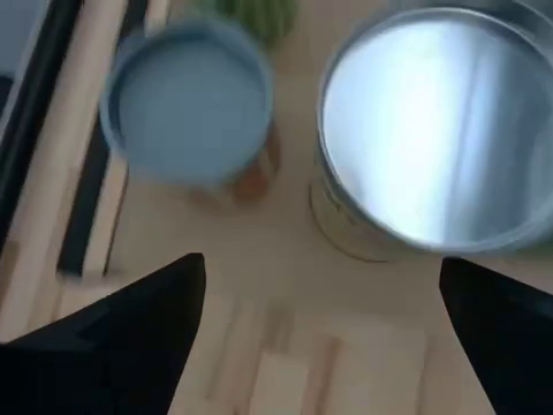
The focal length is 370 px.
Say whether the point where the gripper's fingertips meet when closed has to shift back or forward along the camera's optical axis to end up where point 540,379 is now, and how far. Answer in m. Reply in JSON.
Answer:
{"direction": "back", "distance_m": 0.041}

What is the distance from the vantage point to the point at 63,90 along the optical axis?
0.37 metres

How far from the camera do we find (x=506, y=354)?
77 millimetres

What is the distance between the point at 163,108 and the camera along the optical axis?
5.67 inches

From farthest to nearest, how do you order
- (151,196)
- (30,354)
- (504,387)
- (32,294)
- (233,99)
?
(32,294), (151,196), (233,99), (504,387), (30,354)

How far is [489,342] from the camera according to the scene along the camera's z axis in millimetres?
82

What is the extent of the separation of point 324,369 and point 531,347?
0.27m

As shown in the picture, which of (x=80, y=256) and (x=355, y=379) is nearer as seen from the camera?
(x=80, y=256)

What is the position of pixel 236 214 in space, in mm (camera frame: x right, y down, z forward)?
(-20, 4, 189)

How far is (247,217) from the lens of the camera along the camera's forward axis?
0.617 ft

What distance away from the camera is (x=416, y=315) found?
17.3 centimetres

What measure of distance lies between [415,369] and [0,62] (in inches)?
65.83

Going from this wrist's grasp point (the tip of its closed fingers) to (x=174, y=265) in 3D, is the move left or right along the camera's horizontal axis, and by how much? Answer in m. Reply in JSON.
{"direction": "left", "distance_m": 0.042}

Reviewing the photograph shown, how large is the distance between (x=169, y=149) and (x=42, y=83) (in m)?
0.30

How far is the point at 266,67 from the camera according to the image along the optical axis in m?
0.14

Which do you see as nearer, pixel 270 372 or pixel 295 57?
pixel 295 57

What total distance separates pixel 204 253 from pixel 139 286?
0.10 meters

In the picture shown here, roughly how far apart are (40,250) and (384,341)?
0.32 meters

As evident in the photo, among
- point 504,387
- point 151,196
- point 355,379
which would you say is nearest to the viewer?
point 504,387

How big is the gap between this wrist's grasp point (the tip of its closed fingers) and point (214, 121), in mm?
73

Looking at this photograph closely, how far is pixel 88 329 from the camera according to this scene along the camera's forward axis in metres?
0.06

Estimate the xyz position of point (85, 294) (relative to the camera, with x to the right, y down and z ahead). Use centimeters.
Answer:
(-17.0, 7.8, 34.0)

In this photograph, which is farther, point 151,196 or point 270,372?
point 270,372

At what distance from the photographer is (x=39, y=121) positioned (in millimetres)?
366

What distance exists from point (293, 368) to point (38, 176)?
293 mm

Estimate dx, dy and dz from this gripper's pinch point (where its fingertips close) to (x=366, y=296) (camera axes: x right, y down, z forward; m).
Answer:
(0.027, 0.023, 0.068)

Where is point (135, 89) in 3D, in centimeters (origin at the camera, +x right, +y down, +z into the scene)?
(-5.4, -4.5, 14.5)
